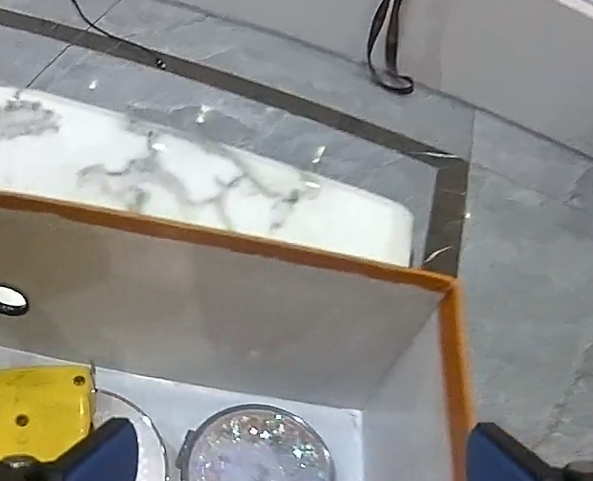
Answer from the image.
Out of the point at (471, 200) and the orange-rimmed box at (180, 236), which is closer in? Answer in JSON.
Answer: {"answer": "orange-rimmed box at (180, 236)"}
Check: the point at (166, 283) nearer than 24 inches to camera? Answer in JSON.
Answer: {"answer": true}
What's the distance between the point at (551, 478) and the point at (448, 26)? I need it in inches. Answer in JSON.
Answer: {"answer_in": 48.2}
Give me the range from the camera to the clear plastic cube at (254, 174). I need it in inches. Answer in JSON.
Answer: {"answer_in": null}
